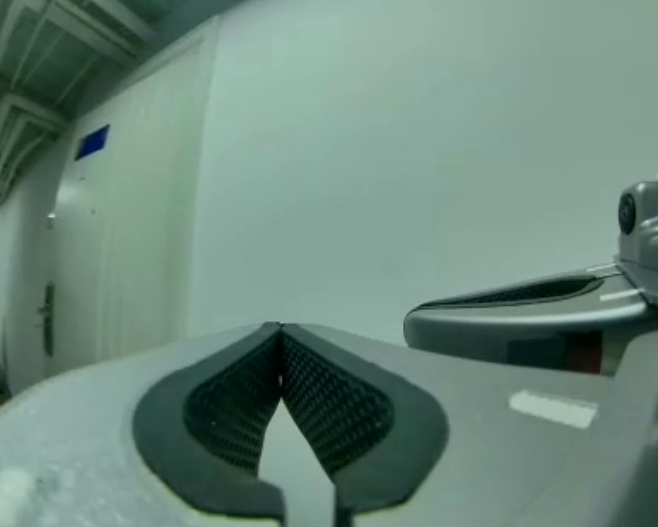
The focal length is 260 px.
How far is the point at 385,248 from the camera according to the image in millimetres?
408

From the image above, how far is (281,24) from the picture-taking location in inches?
18.74

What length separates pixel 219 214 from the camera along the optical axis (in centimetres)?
49.6

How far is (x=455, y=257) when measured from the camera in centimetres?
38.1

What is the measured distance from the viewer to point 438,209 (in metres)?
0.39

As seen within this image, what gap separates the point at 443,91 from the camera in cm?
38.1

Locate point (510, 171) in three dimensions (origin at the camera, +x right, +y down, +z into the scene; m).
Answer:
(0.289, -0.126, 0.358)

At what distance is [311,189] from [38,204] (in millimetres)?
2045

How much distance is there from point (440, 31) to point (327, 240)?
0.48 meters

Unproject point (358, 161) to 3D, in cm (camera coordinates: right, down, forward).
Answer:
(5.4, -17.2, 42.2)

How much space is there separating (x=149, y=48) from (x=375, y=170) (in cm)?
113.9

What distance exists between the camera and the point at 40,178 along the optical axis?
111.1 cm

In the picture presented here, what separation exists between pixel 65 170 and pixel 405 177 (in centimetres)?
138.7

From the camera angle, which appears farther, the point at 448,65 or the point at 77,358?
the point at 77,358

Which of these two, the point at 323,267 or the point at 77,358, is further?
the point at 77,358

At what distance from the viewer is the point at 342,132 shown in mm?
429

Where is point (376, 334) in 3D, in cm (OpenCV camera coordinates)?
(7.4, 10.9, 40.8)

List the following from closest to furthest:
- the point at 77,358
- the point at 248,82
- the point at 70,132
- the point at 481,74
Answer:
the point at 481,74
the point at 248,82
the point at 77,358
the point at 70,132

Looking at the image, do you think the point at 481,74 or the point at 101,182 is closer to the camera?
the point at 481,74

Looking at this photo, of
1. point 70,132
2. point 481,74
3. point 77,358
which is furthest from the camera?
point 70,132

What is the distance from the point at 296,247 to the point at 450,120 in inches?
13.43

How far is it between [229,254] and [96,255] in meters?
0.56

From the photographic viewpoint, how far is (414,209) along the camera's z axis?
397 mm
